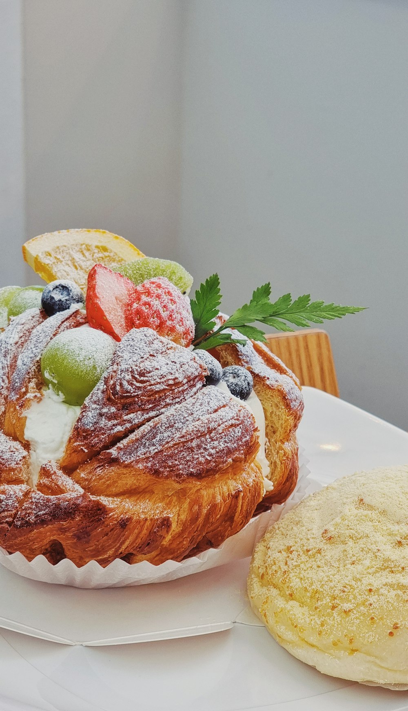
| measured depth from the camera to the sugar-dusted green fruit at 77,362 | 32.6 centimetres |
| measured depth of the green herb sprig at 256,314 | 36.7 centimetres |
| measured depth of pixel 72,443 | 32.0 centimetres |
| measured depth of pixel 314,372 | 53.1 centimetres |
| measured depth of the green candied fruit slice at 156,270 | 38.1 centimetres |
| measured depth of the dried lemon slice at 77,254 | 39.7 centimetres |
